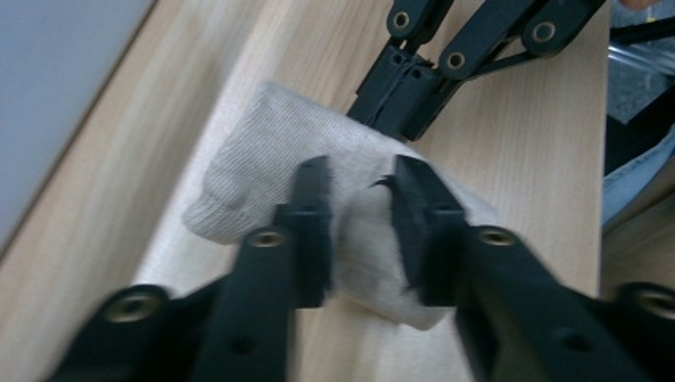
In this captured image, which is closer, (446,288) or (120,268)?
(446,288)

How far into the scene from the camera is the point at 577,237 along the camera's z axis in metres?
0.15

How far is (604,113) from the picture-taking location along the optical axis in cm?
16.9

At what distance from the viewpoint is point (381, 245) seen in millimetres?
91

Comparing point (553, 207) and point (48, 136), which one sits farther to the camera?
point (553, 207)

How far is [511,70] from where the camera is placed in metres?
0.17

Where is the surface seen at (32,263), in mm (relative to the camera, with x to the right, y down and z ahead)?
(-108, 26, 121)

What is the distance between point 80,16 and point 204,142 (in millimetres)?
57

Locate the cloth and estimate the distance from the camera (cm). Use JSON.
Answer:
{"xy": [263, 171], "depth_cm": 9.6}

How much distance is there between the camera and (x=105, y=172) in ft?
0.44

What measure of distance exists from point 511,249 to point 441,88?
0.06 m

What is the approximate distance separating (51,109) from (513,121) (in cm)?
18.6

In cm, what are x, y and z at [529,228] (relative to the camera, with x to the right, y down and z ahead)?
(8.2, 1.6, 14.7)

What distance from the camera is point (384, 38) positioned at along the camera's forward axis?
168 mm

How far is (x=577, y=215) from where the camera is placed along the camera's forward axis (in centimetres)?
15.1

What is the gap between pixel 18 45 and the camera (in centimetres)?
9.9

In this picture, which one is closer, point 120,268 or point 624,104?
point 120,268

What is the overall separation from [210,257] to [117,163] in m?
0.05
